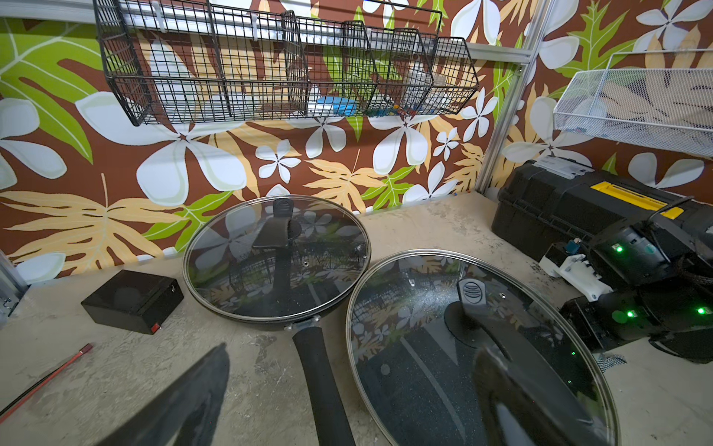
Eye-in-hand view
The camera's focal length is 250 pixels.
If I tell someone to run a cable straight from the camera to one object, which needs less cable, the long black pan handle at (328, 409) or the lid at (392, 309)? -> the long black pan handle
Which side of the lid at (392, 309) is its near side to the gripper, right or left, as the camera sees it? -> left
